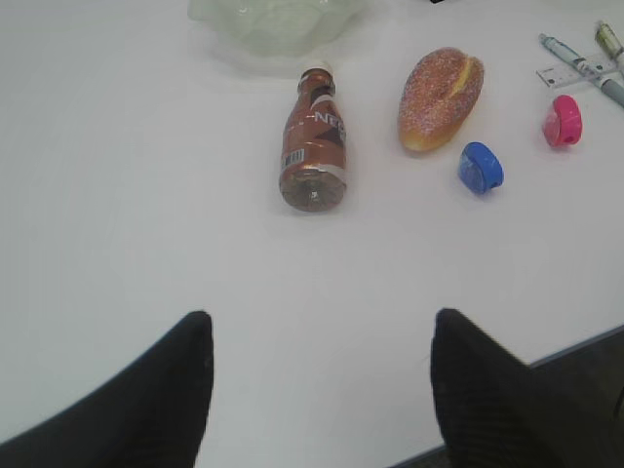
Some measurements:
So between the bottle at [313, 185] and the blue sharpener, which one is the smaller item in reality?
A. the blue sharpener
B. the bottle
A
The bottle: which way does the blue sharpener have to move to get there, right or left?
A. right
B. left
B
